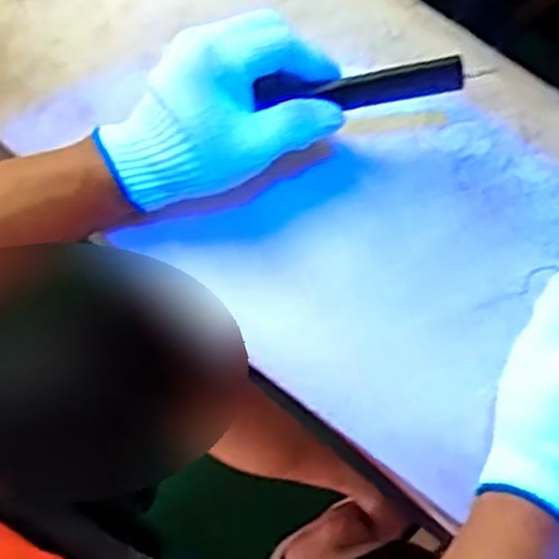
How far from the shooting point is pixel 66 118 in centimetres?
63.0

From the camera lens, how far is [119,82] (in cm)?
62.6

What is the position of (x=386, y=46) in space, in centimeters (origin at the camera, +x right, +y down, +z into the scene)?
(8.2, -17.8, 65.4)

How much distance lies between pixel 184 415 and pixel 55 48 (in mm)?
305

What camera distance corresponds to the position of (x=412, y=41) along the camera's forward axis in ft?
2.15

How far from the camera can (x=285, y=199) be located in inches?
23.53

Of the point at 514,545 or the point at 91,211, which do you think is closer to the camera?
the point at 514,545

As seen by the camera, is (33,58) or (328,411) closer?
(328,411)

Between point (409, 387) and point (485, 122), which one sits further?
point (485, 122)

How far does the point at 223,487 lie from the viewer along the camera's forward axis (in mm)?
1307

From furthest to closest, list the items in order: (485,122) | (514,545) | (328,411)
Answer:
1. (485,122)
2. (328,411)
3. (514,545)

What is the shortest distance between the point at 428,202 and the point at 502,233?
0.06 metres

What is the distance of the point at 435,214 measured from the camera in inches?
23.49

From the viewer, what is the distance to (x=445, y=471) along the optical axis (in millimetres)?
523

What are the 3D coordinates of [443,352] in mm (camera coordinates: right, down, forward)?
(105, 47, 550)

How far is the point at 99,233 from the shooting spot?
22.72 inches

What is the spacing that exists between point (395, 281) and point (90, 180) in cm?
20.8

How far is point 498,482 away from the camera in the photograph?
46.7cm

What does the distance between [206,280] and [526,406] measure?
0.23 m

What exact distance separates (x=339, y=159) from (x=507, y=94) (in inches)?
5.40

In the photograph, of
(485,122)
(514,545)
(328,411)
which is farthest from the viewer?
(485,122)

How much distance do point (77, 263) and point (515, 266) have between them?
0.984 ft

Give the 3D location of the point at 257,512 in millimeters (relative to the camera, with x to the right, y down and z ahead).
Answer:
(-33, 354, 1303)
